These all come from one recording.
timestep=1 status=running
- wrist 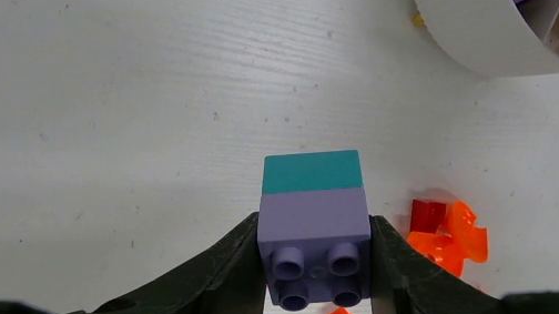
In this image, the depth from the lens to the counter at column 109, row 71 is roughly 23 cm.
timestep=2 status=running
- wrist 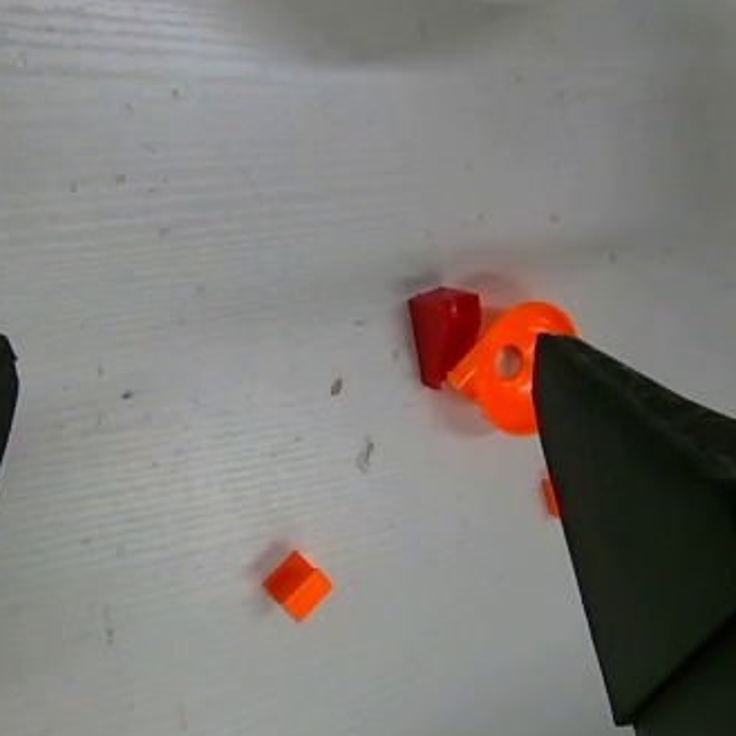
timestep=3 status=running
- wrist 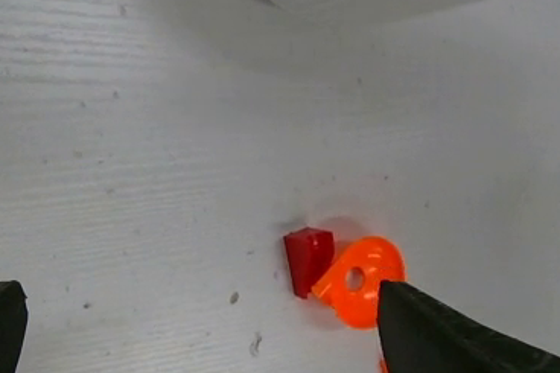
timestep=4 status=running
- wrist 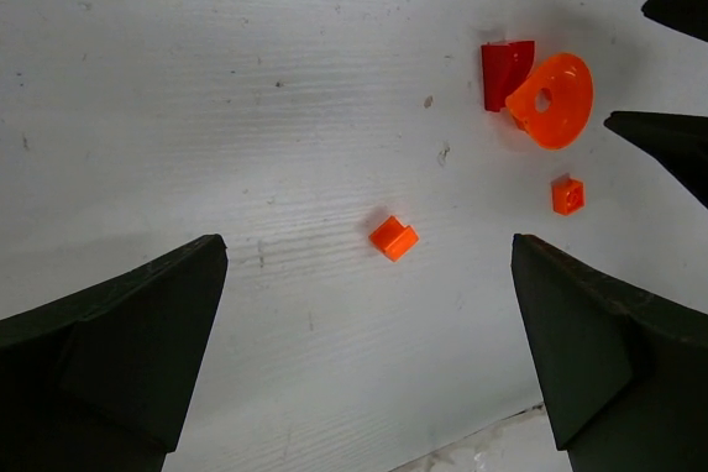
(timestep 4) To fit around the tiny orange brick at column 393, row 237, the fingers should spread 2 cm.
